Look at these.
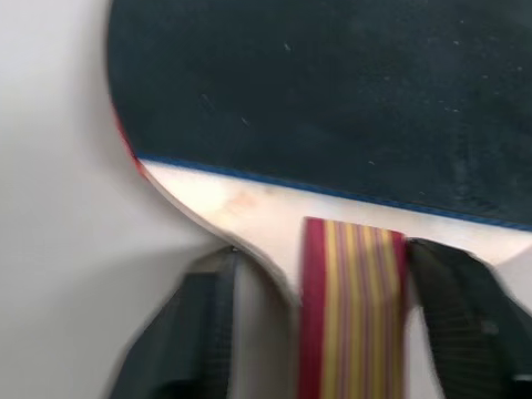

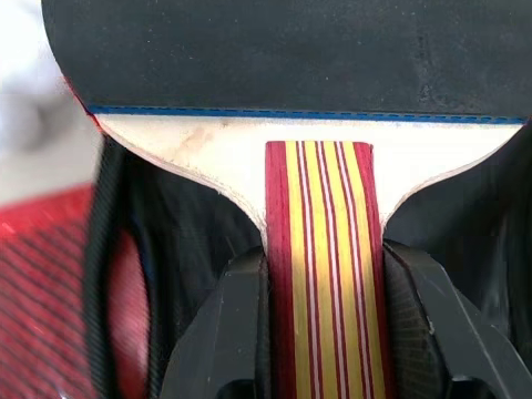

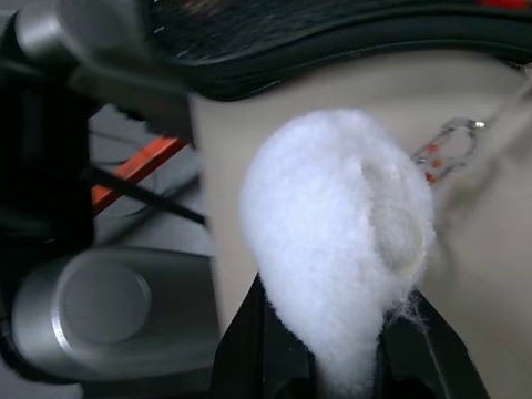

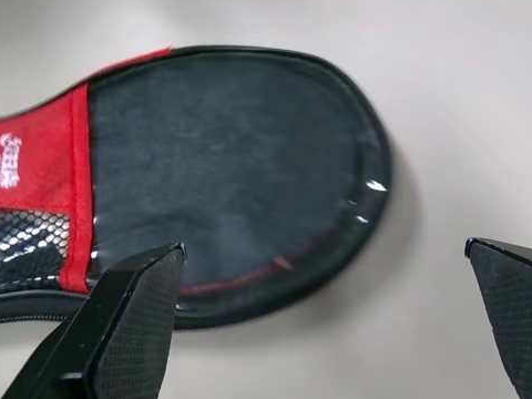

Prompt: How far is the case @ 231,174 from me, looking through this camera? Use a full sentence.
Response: The z-distance from the camera to the case @ 231,174 is 8.8 inches.

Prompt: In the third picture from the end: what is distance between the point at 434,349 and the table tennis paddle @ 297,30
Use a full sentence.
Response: The table tennis paddle @ 297,30 lies at a distance from the point at 434,349 of about 3.4 inches.

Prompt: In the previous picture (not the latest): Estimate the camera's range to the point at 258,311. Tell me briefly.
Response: The point at 258,311 sits 2.7 inches from the camera.

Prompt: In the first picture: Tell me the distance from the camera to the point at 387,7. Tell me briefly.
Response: The point at 387,7 is at a depth of 5.9 inches.

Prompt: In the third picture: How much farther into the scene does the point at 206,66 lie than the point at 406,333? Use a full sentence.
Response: The front-to-back separation from the point at 406,333 back to the point at 206,66 is 4.0 inches.

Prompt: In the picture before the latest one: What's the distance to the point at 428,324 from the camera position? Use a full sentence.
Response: Along the camera's viewing axis, the point at 428,324 is 2.6 inches out.

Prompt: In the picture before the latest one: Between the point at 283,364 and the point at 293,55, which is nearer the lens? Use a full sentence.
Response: The point at 293,55 and the point at 283,364 differ in depth, and the closer of them is the point at 283,364.

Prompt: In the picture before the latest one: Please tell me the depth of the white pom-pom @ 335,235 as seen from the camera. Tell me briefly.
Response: The white pom-pom @ 335,235 is at a depth of 2.5 inches.

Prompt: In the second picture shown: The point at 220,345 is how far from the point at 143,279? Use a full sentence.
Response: The distance separating the point at 143,279 and the point at 220,345 is roughly 3.8 inches.

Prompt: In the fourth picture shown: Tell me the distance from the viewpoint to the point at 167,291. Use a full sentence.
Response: From the lens, the point at 167,291 is about 3.6 inches away.

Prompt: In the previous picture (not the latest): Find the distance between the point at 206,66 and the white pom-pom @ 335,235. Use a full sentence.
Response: Going straight from the point at 206,66 to the white pom-pom @ 335,235 covers 4.7 inches.

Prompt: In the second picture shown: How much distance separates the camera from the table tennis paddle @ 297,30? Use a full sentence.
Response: The estimated depth of the table tennis paddle @ 297,30 from the camera is 4.5 inches.

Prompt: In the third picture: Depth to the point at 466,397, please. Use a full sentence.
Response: The estimated depth of the point at 466,397 from the camera is 2.3 inches.

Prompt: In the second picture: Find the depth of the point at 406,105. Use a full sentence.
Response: The estimated depth of the point at 406,105 from the camera is 4.4 inches.

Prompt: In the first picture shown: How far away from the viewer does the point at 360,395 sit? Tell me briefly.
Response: The depth of the point at 360,395 is 3.5 inches.

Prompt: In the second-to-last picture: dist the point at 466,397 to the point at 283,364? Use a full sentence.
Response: As the crow flies, the point at 466,397 to the point at 283,364 is 1.0 inches.

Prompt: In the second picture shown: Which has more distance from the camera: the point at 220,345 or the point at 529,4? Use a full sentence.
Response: For the point at 529,4 versus the point at 220,345, the deeper object is the point at 529,4.

